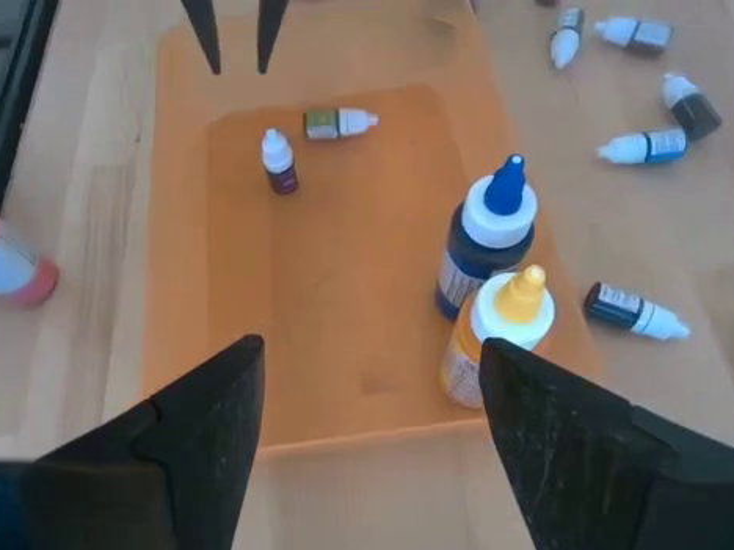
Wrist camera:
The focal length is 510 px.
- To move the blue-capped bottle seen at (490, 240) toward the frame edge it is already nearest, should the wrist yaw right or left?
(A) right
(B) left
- B
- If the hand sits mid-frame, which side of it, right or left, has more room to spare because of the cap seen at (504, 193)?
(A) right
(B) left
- B
